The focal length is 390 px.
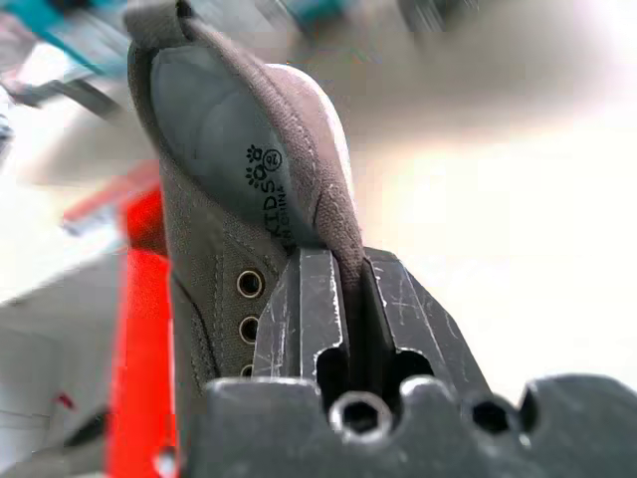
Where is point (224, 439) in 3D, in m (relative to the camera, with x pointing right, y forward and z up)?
(-0.010, 0.043, -0.022)

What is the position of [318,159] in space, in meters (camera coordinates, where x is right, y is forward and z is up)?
(0.001, 0.090, 0.018)

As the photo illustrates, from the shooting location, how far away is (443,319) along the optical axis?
0.067 meters

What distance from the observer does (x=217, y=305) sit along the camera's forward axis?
11.7cm

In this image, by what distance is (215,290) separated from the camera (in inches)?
4.63

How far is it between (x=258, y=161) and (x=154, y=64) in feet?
0.154

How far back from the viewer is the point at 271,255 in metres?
0.110

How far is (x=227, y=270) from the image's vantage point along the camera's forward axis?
0.117 meters

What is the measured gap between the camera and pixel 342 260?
0.082 meters

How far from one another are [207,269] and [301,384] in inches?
3.02

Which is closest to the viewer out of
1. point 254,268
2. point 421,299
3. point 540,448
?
point 540,448

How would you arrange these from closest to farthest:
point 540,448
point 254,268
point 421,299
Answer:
point 540,448
point 421,299
point 254,268

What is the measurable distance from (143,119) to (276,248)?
6.7 cm

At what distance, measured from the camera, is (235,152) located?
121 millimetres

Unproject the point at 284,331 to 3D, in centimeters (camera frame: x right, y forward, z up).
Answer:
(-0.5, 6.4, -1.5)

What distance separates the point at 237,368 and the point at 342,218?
56mm

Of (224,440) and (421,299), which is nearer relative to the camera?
(224,440)

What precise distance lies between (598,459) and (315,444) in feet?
0.100

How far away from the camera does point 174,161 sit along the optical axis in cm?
13.0

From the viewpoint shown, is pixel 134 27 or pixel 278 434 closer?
pixel 278 434

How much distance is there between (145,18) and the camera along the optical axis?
0.114 meters

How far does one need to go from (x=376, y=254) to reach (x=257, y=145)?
0.174 ft

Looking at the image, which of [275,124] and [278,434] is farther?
[275,124]
